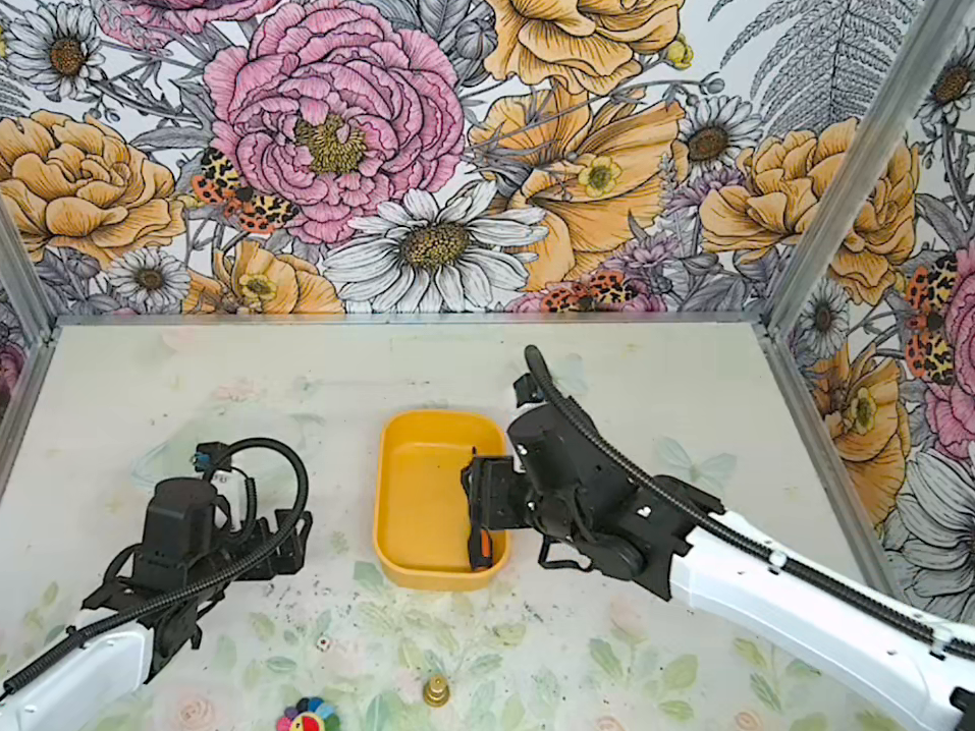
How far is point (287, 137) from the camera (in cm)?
103.3
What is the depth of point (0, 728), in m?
0.465
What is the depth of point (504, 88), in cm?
98.3
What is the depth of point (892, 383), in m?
1.011
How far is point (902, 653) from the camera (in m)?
0.454
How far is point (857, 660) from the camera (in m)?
0.473
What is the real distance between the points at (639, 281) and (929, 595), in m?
0.574
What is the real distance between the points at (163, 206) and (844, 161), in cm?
94.9
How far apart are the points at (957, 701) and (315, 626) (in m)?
0.635
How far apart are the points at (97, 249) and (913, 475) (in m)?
1.167
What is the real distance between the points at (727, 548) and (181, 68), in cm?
82.4
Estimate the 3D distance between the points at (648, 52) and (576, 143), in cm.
14.0
